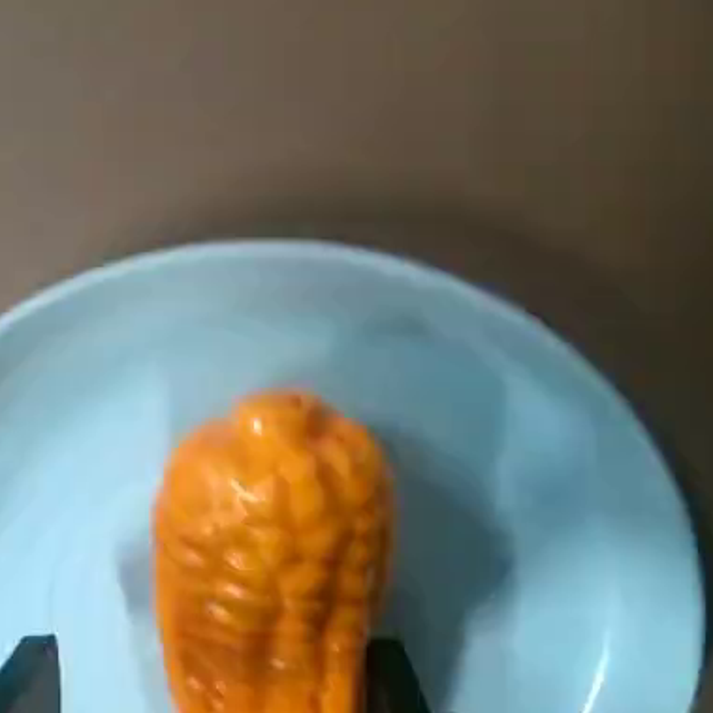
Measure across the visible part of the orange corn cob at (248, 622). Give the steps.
Real size ≈ 3.9 cm
Opposite edges: (157, 622), (373, 622)
Size in the image = 373 - 157 = 216 px
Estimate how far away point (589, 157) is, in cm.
14.3
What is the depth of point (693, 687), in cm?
15.9
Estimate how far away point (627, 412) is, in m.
0.134
